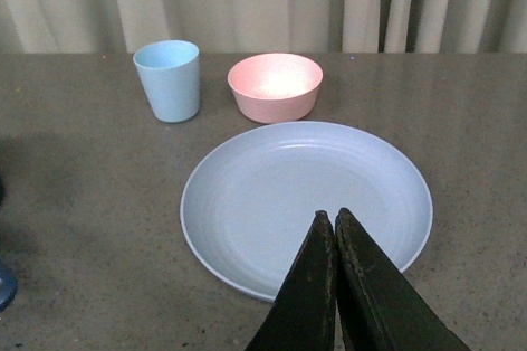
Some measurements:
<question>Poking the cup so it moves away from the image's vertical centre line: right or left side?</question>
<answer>right</answer>
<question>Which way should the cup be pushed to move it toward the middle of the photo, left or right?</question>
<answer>right</answer>
